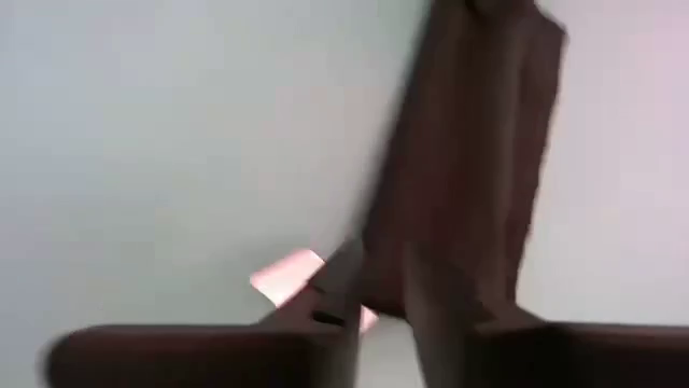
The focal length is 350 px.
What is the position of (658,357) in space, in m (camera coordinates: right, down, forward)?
(0.031, 0.016, 0.034)

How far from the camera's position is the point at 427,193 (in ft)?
0.667

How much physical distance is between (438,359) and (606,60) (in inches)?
14.53

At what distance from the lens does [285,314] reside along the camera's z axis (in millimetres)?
62

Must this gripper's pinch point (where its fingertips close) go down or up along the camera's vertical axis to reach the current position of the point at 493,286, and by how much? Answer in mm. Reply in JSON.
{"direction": "down", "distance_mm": 35}

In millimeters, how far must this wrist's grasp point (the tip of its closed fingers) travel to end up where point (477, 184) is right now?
127

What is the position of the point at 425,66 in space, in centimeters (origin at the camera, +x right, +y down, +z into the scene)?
(5.0, -8.3, 22.4)

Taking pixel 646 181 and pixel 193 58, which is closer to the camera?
pixel 193 58

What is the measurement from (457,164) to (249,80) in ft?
0.441

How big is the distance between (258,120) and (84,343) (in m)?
0.181

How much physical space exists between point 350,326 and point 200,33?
20.0cm

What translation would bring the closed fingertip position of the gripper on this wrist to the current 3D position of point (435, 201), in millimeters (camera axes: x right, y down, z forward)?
(41, -15, 94)

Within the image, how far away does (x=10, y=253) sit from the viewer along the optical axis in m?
0.146

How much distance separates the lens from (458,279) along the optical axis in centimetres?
7.8

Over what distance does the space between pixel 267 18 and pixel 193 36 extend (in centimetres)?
4.7

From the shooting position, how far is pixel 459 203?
0.680 ft

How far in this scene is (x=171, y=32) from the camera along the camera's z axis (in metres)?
0.196

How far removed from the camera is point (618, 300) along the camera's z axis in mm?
267

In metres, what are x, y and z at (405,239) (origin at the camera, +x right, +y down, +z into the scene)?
(0.031, 0.024, 0.190)

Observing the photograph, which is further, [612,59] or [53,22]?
[612,59]

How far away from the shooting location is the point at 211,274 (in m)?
0.173

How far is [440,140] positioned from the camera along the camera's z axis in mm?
213

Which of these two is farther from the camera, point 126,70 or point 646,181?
point 646,181

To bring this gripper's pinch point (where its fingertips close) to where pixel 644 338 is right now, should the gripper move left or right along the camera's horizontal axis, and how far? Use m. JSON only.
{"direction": "right", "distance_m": 0.019}

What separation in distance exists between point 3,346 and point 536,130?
313mm
